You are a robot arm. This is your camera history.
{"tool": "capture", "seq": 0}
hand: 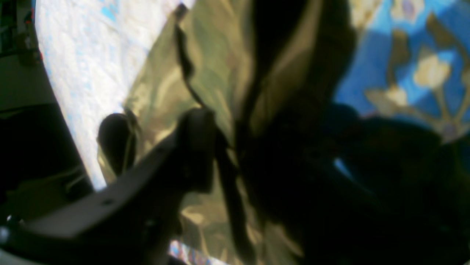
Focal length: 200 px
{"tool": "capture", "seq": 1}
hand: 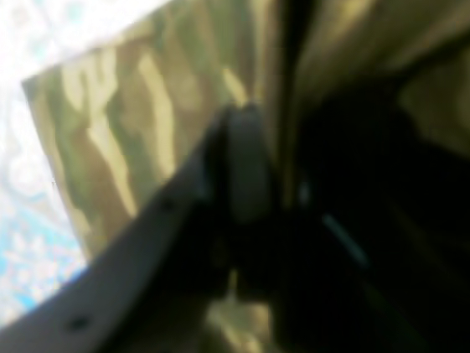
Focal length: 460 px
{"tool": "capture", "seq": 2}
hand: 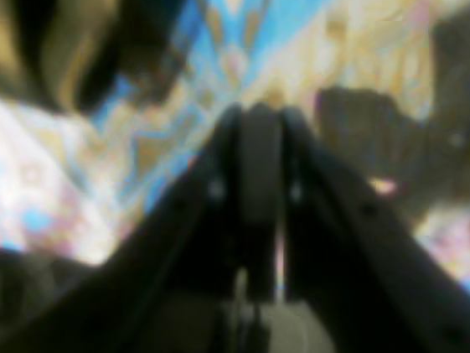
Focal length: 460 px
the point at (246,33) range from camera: 0.158 meters
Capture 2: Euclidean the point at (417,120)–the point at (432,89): 0.012 meters
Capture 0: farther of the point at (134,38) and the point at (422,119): The point at (134,38)
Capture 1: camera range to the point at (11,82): 0.289 meters
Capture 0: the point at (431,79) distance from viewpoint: 0.077 meters
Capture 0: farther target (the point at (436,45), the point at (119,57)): The point at (119,57)
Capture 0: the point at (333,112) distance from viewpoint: 0.094 meters
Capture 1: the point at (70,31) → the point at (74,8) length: 0.012 meters
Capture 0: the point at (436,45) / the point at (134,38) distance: 0.255 meters
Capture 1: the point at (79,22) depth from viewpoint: 0.249 meters
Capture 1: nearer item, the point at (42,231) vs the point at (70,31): The point at (70,31)
